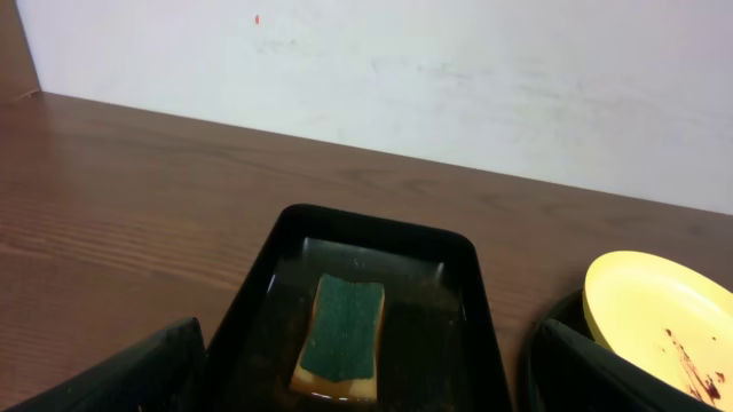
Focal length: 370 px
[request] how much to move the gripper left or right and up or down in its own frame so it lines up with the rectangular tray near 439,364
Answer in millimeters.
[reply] 53 mm right / 159 mm down
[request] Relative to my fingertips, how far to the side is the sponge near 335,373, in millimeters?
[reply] 23 mm left
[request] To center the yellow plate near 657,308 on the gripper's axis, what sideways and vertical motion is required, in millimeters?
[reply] 276 mm right / 170 mm down
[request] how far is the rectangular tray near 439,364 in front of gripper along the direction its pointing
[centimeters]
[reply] 12.9 cm
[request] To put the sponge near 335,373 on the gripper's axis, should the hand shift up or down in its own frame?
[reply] Down
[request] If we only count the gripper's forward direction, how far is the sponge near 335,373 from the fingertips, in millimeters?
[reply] 104 mm
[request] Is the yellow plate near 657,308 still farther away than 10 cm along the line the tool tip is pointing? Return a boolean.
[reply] True
